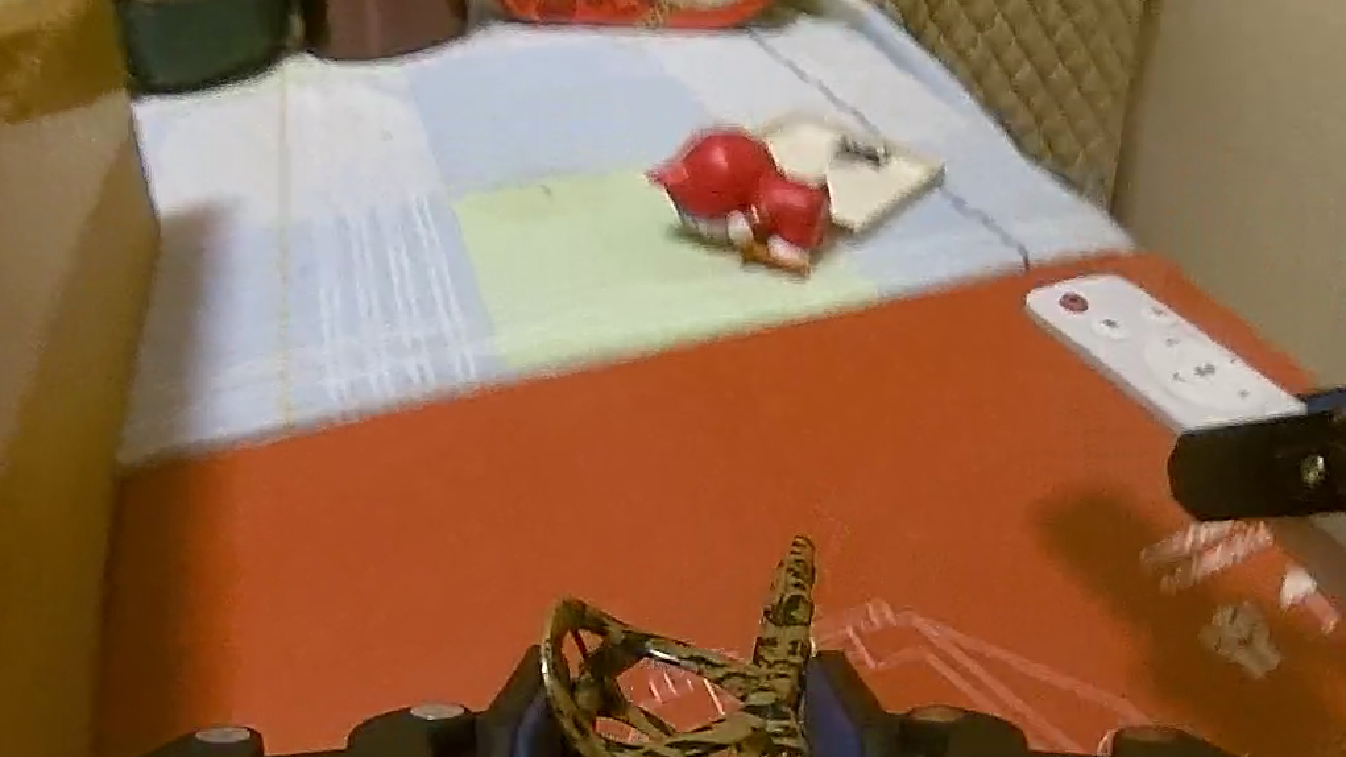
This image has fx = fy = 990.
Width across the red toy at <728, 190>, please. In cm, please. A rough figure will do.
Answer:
4
